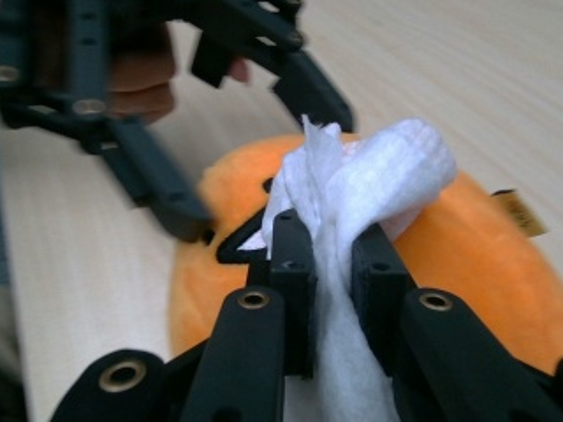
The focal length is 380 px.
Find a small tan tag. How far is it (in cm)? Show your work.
Location: (535, 229)
Endpoints: (500, 190), (539, 235)
Size in pixels = √((539 − 500)² + (235 − 190)²) = 60 px
Physical size ≈ 3.3 cm
Distance from the camera = focal length × physical size / size in pixels = 380 × 3.3 / 60 = 20.9 cm
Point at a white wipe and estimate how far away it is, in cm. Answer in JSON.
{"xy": [365, 181], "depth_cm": 9.4}
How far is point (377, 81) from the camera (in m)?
0.31
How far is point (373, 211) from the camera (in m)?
0.09
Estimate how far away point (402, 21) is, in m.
0.36
